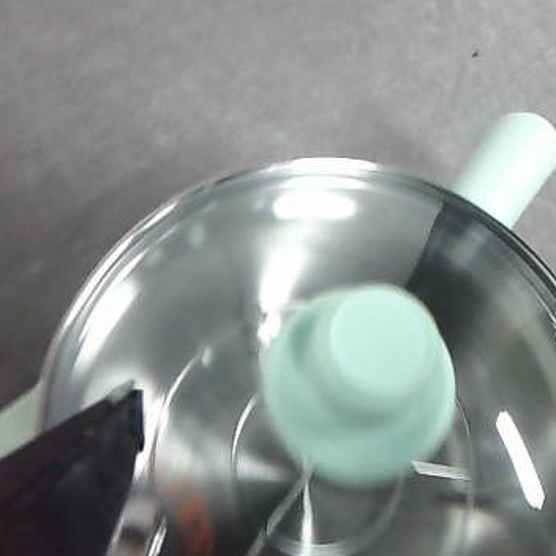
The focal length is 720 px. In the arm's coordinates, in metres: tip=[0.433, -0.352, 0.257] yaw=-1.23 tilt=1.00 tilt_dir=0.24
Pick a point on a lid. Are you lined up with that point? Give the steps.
Lid: at (326, 392)
Where the gripper would land, going straight down: (333, 540)
Gap right in the image ≈ -0.008 m
Gap up in the image ≈ 0.020 m
Image right, in the arm's axes = (cos(yaw), sin(yaw)) = (cos(-1.23), sin(-1.23)) = (0.334, -0.942)
Image up, in the arm's axes = (-sin(yaw), cos(yaw)) = (0.942, 0.334)
Move = gap right · image right + gap up · image up = -0.008 · (0.334, -0.942) + 0.020 · (0.942, 0.334) = (0.016, 0.014) m
New position = tip + move = (0.433, -0.352) + (0.016, 0.014) = (0.449, -0.338) m
Distance to move = √(0.016² + 0.014²) = 0.021 m
Lined up (within 0.02 m)? 0.021 ≥ 0.02, so no
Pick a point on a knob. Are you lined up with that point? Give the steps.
Knob: at (359, 383)
Where the gripper would land, going straight down: (333, 540)
Gap right in the image ≈ -0.001 m
Gap up in the image ≈ 0.019 m
Image right, in the arm's axes = (cos(yaw), sin(yaw)) = (cos(-1.23), sin(-1.23)) = (0.334, -0.942)
Image up, in the arm's axes = (-sin(yaw), cos(yaw)) = (0.942, 0.334)
Move = gap right · image right + gap up · image up = -0.001 · (0.334, -0.942) + 0.019 · (0.942, 0.334) = (0.018, 0.007) m
New position = tip + move = (0.433, -0.352) + (0.018, 0.007) = (0.451, -0.345) m
Distance to move = √(0.018² + 0.007²) = 0.019 m
Lined up (within 0.02 m)? 0.019 < 0.02, so yes
